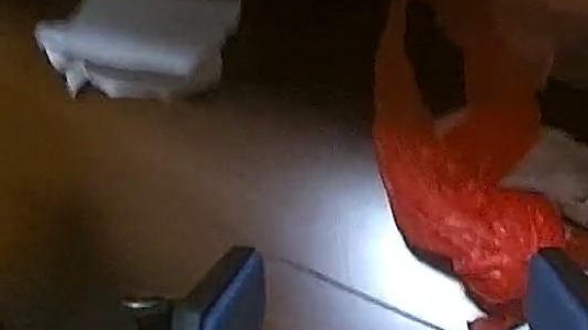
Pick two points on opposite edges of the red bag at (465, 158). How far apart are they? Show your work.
Physical span ≈ 9.6 cm
Edges: (383, 185), (538, 135)
Apparent span = √((538 − 383)² + (185 − 135)²) = 163 px
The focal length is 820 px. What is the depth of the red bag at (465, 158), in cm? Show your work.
Depth = focal length × physical span / apparent span = 820 × 9.6 / 163 = 48.3 cm
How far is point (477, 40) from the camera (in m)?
0.470
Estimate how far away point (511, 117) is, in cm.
47.8
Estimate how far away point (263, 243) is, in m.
0.500
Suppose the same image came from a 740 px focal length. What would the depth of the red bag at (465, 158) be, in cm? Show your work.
Depth = focal length × physical span / apparent span = 740 × 9.6 / 163 = 43.6 cm
